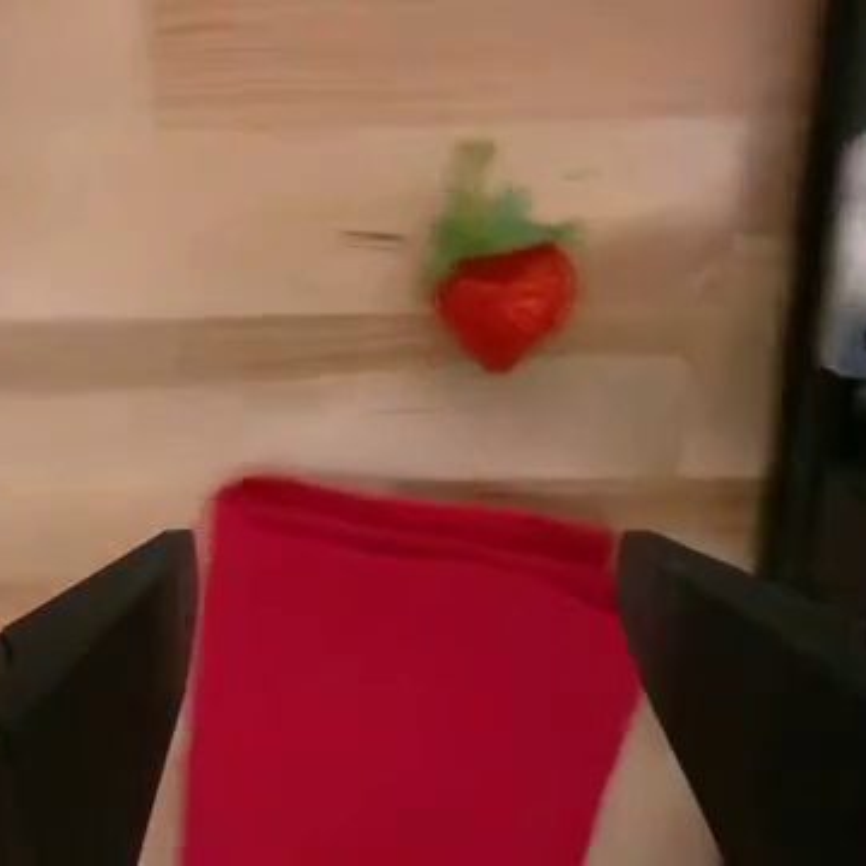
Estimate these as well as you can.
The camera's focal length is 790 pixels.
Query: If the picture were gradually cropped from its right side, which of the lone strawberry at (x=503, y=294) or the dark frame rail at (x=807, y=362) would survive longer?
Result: the lone strawberry
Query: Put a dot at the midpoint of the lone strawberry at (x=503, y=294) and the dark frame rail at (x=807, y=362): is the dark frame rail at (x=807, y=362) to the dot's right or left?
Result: right
